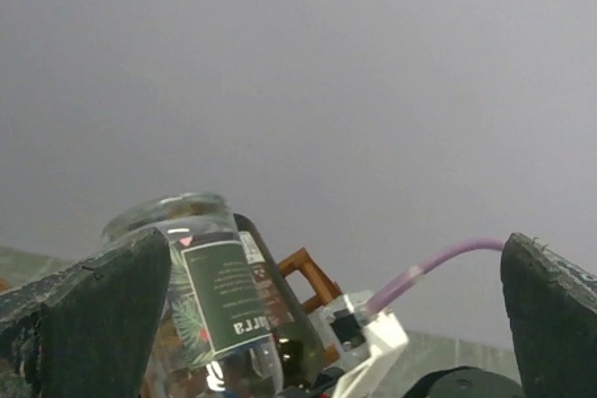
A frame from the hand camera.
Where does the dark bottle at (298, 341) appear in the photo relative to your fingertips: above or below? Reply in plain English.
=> In the photo, the dark bottle at (298, 341) is below the fingertips.
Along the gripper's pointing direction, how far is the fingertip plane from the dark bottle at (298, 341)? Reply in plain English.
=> Ignoring sideways offset, the dark bottle at (298, 341) is ahead of the fingertips along the approach axis by 12.8 cm.
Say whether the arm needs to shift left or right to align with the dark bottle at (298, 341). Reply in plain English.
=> In the photo, the dark bottle at (298, 341) is found to the left of the gripper.
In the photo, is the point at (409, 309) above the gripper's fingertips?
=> No.
